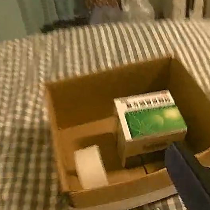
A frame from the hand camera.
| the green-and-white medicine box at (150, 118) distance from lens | 0.34 m. |
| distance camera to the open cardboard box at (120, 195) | 0.26 m. |
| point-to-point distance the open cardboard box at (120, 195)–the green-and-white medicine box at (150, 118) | 0.12 m. |
